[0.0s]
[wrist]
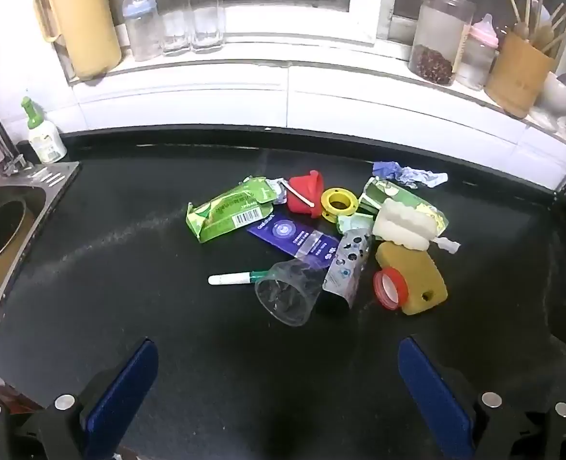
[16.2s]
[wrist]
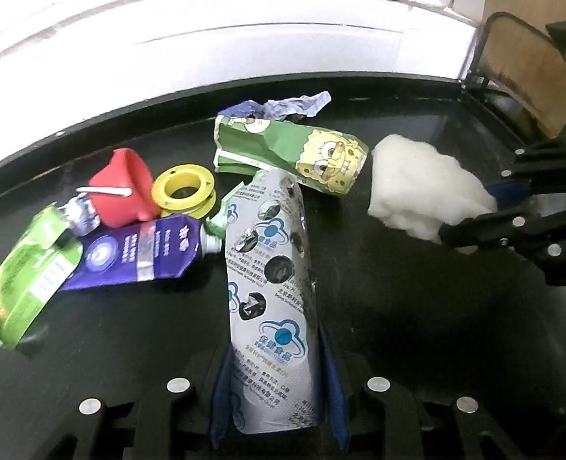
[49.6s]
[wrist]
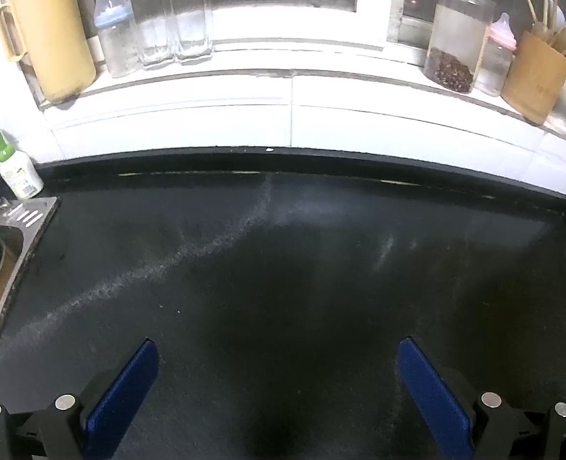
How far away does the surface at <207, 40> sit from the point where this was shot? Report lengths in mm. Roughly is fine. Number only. 380
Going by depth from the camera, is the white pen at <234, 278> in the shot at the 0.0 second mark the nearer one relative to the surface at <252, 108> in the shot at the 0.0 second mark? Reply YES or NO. YES
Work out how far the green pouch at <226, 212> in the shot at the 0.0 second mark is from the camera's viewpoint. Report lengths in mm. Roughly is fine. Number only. 399
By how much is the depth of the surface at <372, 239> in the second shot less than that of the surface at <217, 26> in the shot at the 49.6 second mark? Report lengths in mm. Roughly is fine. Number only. 123
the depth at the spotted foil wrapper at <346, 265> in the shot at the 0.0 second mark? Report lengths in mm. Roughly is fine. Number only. 348
